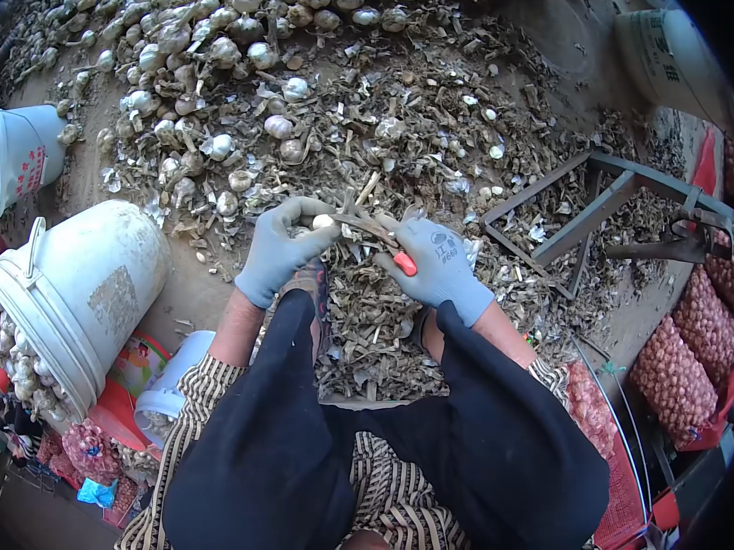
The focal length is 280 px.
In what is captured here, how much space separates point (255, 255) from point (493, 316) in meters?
0.303

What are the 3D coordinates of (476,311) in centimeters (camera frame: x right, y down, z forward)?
(13.9, 4.6, 33.7)

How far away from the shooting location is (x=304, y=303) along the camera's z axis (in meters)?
0.333

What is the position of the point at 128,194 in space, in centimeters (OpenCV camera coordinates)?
(-51.2, -17.9, 43.0)

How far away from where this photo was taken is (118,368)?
476mm

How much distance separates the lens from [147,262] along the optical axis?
1.387 feet

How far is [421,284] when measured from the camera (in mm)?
341

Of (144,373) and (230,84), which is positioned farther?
(144,373)

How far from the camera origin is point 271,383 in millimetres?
207

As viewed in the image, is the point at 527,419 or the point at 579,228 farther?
the point at 579,228

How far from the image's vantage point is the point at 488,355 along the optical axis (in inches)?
9.52

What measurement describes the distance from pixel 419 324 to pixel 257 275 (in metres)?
0.323

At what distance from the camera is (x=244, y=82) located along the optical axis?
13.64 inches

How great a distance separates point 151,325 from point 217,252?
0.358 metres

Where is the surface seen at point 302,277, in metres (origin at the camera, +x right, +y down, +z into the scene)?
(-0.115, 0.004, 0.497)

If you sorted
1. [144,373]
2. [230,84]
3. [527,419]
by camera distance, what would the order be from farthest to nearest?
1. [144,373]
2. [230,84]
3. [527,419]

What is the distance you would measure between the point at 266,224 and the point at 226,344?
0.149m

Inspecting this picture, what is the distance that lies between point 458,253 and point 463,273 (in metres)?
0.028

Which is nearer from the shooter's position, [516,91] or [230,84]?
[230,84]

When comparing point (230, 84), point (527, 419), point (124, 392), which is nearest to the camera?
point (527, 419)

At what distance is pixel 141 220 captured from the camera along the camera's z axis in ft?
1.415

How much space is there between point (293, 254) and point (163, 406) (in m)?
0.408

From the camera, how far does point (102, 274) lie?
29.4 centimetres
